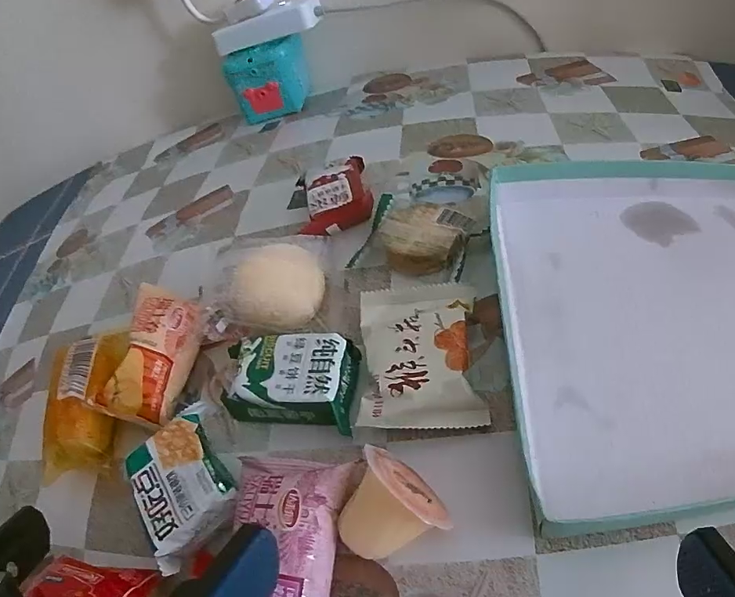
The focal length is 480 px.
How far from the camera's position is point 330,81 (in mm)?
554

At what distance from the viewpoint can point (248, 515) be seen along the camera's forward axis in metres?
0.189

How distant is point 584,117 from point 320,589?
0.418 metres

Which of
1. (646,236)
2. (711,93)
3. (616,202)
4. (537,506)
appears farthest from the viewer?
(711,93)

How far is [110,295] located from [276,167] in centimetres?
18.8

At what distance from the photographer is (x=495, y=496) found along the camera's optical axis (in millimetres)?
198

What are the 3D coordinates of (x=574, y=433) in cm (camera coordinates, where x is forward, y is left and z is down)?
(20.4, -9.6, 6.2)

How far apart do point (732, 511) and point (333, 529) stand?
0.603 ft

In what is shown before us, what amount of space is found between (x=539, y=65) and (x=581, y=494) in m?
0.459

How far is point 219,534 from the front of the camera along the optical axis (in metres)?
0.212

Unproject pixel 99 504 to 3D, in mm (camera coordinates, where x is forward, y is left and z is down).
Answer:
(254, 178, 117)

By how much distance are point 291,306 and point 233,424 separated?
74 millimetres

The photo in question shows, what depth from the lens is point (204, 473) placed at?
217mm

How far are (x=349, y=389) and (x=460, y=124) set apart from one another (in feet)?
0.924

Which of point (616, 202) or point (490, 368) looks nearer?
point (490, 368)

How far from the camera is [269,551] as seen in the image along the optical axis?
0.097 meters

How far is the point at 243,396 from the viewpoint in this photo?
9.48 inches

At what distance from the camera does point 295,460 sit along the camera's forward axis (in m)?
0.220

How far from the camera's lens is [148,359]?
0.267 meters

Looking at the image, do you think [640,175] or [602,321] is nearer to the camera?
[602,321]

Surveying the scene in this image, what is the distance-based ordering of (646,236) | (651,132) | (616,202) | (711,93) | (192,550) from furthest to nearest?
(711,93) → (651,132) → (616,202) → (646,236) → (192,550)

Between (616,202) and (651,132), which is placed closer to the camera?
(616,202)

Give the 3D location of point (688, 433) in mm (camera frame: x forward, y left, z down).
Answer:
(186, -152, 61)
